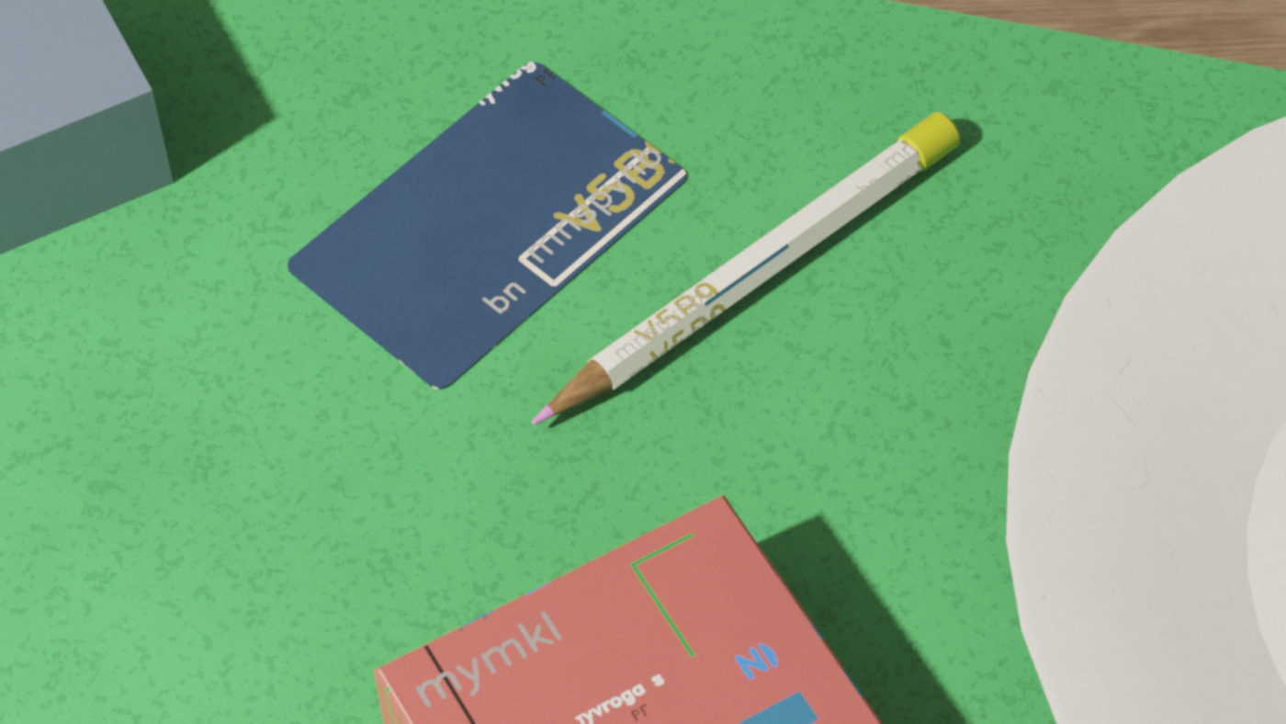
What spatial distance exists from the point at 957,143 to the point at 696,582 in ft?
0.50

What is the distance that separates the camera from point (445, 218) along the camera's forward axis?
80.8 cm

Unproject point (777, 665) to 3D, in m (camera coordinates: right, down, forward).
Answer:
(0.028, 0.064, 0.707)

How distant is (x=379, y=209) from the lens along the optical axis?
810 mm

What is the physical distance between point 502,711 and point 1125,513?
148 mm

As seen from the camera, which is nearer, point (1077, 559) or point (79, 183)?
point (1077, 559)

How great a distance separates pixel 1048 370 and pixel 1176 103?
0.10 metres

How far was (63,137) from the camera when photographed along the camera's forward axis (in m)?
0.78

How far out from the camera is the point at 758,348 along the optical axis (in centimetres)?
78.6

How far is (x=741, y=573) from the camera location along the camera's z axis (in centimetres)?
72.0

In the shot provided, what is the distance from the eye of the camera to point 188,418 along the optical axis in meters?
0.78

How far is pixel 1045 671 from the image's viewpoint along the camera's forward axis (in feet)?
2.34

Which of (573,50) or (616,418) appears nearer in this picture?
(616,418)

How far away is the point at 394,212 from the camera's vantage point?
80.9cm

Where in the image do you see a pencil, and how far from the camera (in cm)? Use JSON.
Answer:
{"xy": [758, 263], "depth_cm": 78.8}

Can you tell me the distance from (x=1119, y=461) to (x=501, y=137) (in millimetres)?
176

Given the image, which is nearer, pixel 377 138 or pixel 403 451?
pixel 403 451

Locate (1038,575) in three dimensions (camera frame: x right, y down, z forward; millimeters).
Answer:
(86, 46, 728)
